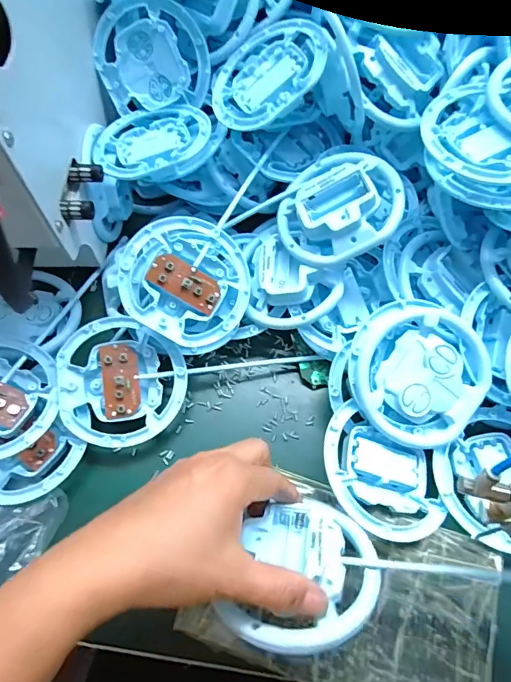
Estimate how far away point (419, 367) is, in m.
0.34
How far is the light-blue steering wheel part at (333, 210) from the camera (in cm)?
37.0
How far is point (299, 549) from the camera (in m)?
0.25
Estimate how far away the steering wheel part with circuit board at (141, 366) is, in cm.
37.7
